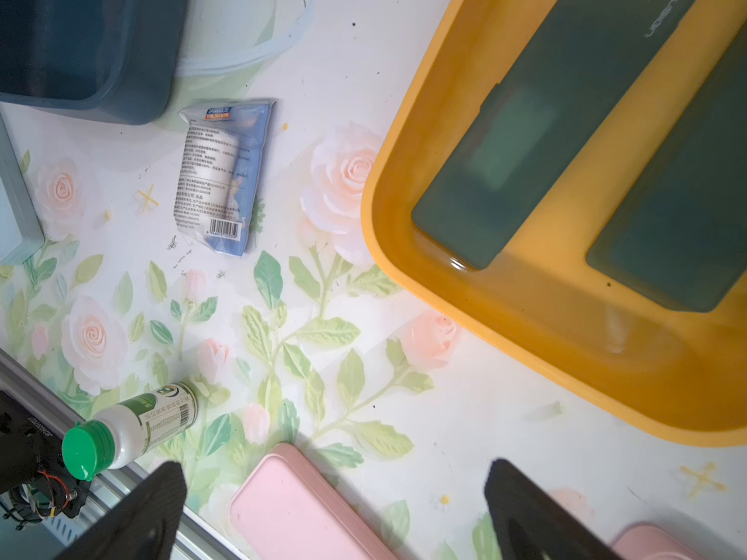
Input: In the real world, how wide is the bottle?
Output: About 0.047 meters
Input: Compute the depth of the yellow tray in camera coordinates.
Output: About 0.201 meters
